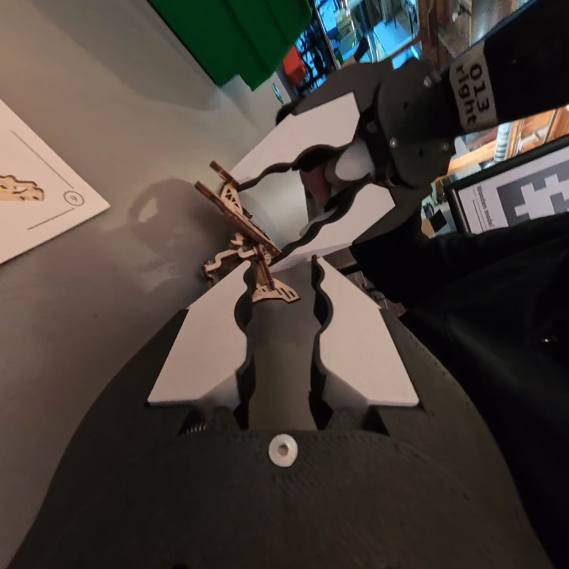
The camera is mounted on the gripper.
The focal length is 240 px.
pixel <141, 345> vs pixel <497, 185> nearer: Pixel <141, 345>
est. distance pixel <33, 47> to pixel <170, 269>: 11 centimetres
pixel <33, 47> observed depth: 10 centimetres
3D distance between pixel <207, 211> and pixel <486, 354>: 28 centimetres
